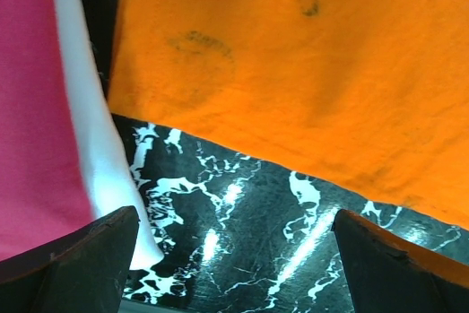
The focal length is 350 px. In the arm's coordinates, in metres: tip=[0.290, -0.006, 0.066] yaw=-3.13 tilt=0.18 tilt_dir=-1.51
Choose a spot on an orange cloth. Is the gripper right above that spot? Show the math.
Orange cloth: at (367, 72)
Where the gripper would land: (239, 142)
Gap right in the picture ≈ 0.059 m
Gap up in the picture ≈ 0.042 m
Picture right, in the arm's axes = (cos(yaw), sin(yaw)) = (cos(-3.13), sin(-3.13)) = (-1.000, -0.012)
Picture up, in the arm's axes = (-sin(yaw), cos(yaw)) = (0.012, -1.000)
Move = gap right × picture right + gap up × picture up = 0.059 × (-1.000, -0.012) + 0.042 × (0.012, -1.000) = (-0.058, -0.043) m
New position = tip + move = (0.290, -0.006) + (-0.058, -0.043) = (0.232, -0.049) m
Distance to move = √((-0.058)² + (-0.043)²) = 0.072 m
Lined up (within 0.02 m)? 0.072 ≥ 0.02, so no
